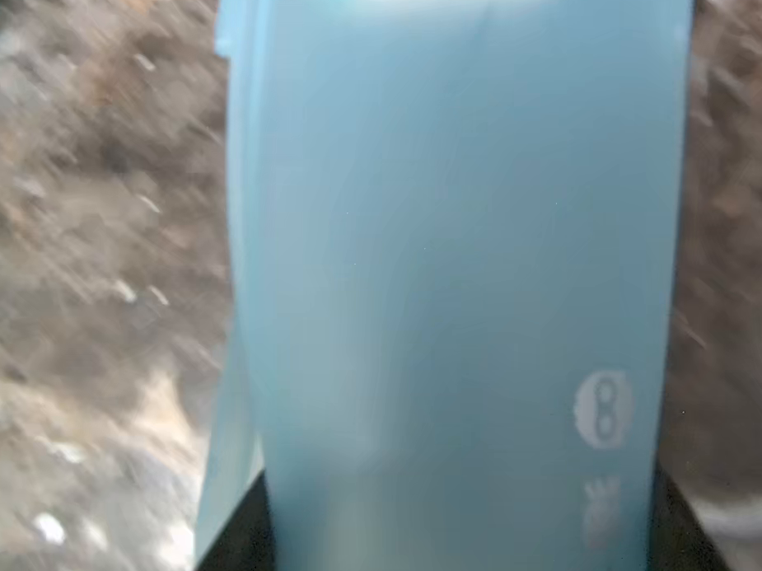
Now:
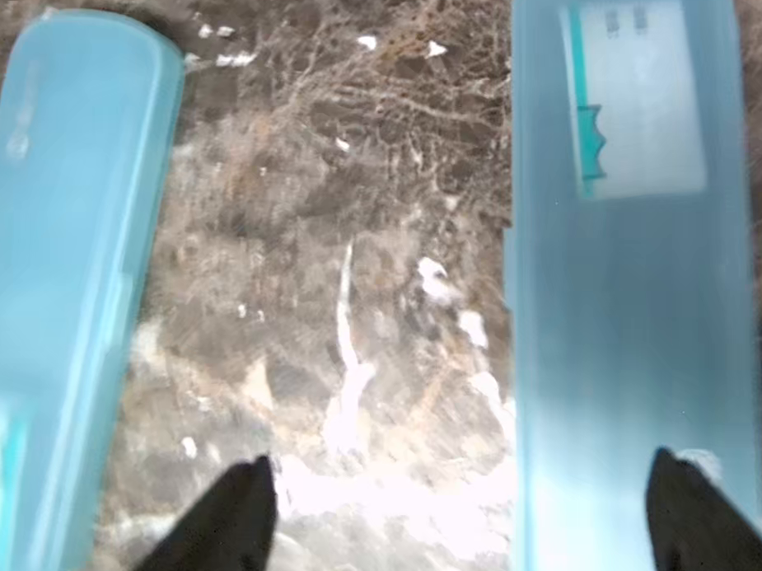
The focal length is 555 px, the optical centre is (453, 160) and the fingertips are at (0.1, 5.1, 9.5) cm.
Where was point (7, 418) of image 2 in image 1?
out of view
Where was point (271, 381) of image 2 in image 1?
[184, 400]
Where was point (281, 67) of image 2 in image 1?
out of view
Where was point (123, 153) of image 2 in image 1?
out of view
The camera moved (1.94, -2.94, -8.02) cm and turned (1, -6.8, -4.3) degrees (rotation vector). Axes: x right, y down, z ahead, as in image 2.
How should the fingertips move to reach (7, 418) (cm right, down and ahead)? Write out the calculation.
Match in image 1: out of view, so can't triangulate
Estimated depth ≈ 21.4 cm
Right of the camera ≈ -17.3 cm
Down from the camera ≈ 9.3 cm
From the fingertips = (right, down, depth) - fingertips = (-17.3, 9.3, 21.4) - (0.1, 5.1, 9.5) = (-17.4, 4.2, 11.9) cm
If I closed now, would that point be between the fingertips? no
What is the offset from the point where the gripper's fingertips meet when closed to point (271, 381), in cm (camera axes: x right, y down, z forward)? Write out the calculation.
Match in image 1: (184, 400)
Lens distortion: small
Corrected for the turn = (184, 400) rotated by (-1, 6.8, 4.3) degrees = (243, 382)
Disparity in x = 243 - 271 = -28 px
Pixels from centre = 243 - 453 = -210 px
Depth = (focal length · move right - pixels from centre · move ahead) / disparity = (555 · 1.94 - (-210) · (-8.02)) / (-28) = (1076.7 - 1684.2) / (-28) = -607.5 / (-28) = 21.7 cm
Right of the camera ≈ -7.1 cm
Down from the camera ≈ 8.0 cm
From the fingertips = (right, down, depth) - fingertips = (-7.1, 8.0, 21.7) - (0.1, 5.1, 9.5) = (-7.2, 2.9, 12.2) cm
If I closed now, would that point be between the fingertips? no
